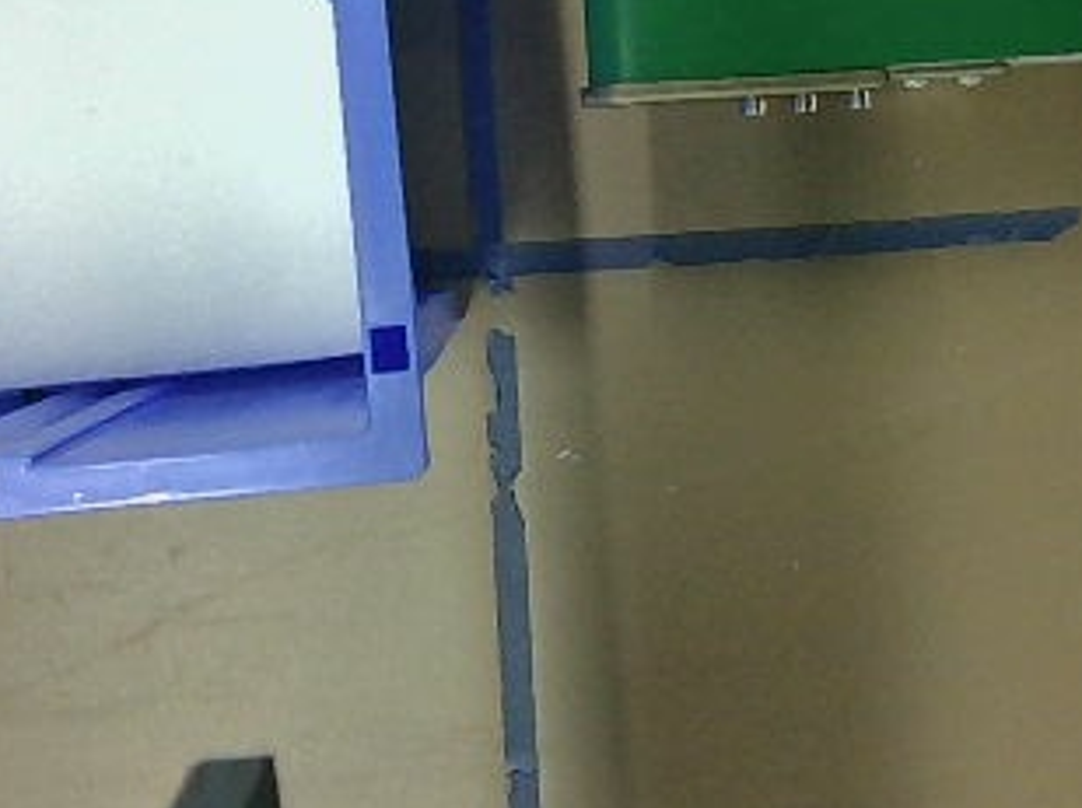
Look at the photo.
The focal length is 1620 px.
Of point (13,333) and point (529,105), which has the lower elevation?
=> point (529,105)
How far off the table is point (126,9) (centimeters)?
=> 3.7
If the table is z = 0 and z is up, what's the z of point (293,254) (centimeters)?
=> 3.8
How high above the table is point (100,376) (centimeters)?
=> 4.0
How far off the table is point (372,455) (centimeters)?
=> 13.2
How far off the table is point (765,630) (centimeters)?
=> 0.0
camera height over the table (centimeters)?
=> 49.6
